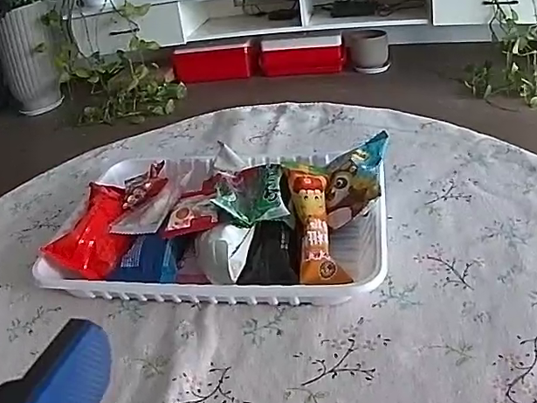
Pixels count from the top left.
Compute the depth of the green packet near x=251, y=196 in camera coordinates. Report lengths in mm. Estimated at 418 mm.
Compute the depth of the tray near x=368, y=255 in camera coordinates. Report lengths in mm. Estimated at 386 mm.
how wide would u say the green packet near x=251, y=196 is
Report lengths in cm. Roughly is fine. Probably around 5 cm.
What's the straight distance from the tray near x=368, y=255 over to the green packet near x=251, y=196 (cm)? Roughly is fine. Straight line: 10 cm.
